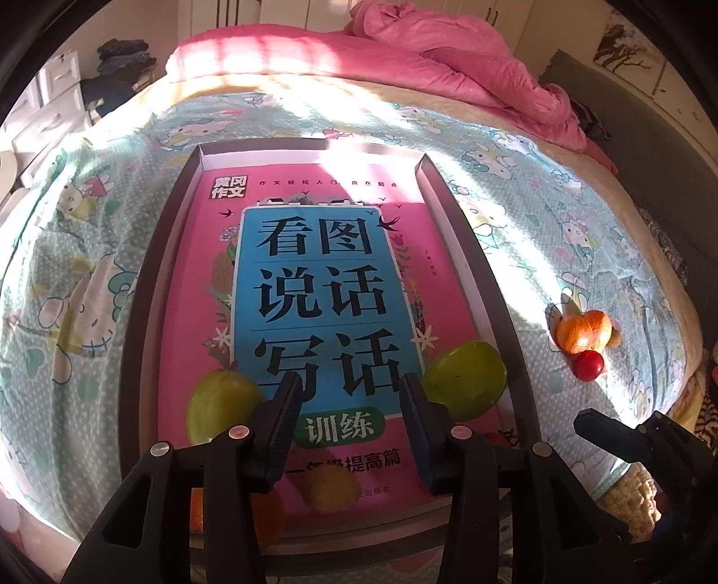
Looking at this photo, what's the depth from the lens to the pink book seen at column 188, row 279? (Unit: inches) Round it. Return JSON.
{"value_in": 6}

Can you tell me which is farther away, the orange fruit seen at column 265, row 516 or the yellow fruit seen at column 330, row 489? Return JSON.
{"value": "yellow fruit"}

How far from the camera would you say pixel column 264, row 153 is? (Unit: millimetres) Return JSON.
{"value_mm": 219}

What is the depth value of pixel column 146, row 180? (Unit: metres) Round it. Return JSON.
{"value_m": 0.19}

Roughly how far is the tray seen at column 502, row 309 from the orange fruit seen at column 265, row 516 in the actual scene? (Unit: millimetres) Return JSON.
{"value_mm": 179}

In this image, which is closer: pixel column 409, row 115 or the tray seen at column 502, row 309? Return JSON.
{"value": "tray seen at column 502, row 309"}

